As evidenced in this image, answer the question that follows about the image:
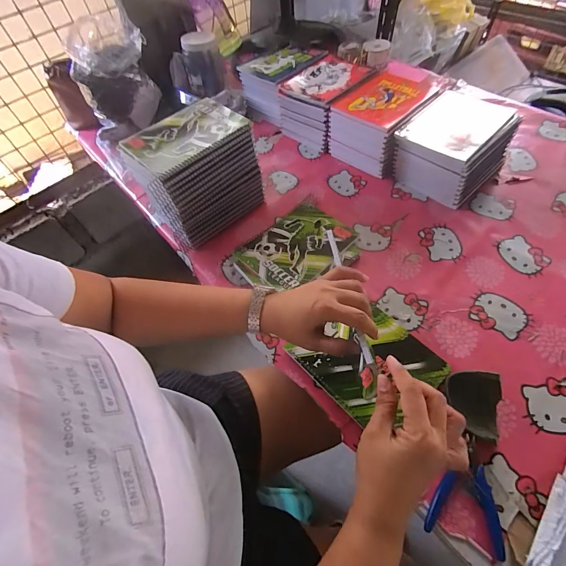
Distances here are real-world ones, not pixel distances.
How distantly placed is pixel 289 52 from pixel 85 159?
73.8 cm

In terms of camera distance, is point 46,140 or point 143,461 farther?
point 46,140

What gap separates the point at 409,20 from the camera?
108.7 cm

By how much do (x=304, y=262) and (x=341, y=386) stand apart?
0.236 metres

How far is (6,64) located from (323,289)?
3.504 feet

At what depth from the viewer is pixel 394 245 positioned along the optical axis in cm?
61.9

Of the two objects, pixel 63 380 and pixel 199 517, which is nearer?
pixel 63 380

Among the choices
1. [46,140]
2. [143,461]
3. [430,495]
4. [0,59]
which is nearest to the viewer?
[143,461]

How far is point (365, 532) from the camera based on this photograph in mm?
270

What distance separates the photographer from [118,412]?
250 mm

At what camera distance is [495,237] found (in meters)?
0.600

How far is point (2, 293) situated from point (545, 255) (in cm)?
75.9

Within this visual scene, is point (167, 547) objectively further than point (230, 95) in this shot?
No

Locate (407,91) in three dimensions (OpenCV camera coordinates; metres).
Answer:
(0.270, -0.413, 0.692)

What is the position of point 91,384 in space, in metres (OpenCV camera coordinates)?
(-0.150, 0.079, 0.250)

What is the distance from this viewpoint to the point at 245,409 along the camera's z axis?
19.13 inches

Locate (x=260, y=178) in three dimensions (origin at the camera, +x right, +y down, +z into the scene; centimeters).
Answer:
(-4.7, -21.7, 66.6)

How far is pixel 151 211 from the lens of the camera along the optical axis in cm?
73.7

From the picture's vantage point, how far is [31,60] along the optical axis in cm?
85.5

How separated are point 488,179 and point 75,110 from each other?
1084mm

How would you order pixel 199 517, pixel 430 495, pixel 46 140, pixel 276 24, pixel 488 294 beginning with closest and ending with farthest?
pixel 199 517, pixel 430 495, pixel 488 294, pixel 46 140, pixel 276 24

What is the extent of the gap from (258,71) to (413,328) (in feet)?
2.474

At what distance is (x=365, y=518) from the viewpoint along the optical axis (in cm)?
27.4
